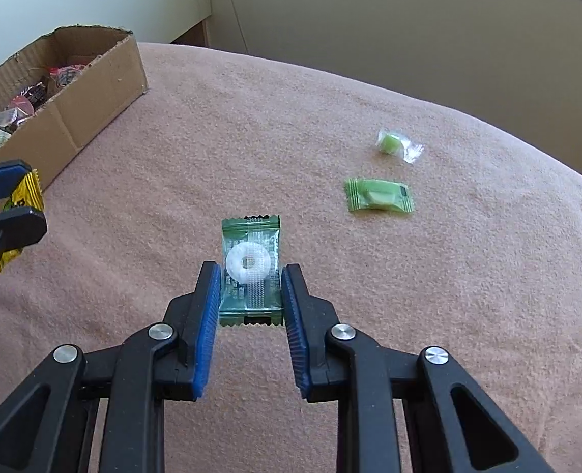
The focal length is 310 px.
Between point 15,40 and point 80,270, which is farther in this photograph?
point 15,40

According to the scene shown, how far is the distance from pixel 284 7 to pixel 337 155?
52.3cm

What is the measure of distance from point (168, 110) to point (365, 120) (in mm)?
167

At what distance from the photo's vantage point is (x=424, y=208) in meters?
0.202

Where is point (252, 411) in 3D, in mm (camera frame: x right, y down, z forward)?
(-16, 87, 137)

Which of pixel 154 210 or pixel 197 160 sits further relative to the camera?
pixel 197 160

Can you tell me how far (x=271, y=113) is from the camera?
0.240 m

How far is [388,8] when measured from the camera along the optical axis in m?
0.468

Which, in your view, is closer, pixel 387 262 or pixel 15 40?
pixel 387 262

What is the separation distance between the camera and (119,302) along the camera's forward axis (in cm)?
15.6

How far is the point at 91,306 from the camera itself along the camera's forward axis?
152mm

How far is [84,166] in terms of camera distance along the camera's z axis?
0.203 m

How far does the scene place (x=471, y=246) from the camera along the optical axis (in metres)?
0.189

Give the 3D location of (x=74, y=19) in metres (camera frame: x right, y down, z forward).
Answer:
(-0.319, -0.320, 0.299)

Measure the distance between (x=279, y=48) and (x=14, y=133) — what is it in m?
0.625

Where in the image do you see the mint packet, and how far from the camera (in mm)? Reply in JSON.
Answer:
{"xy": [249, 266], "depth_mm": 123}

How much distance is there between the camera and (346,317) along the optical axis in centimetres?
16.6

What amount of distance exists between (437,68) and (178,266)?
63.2cm
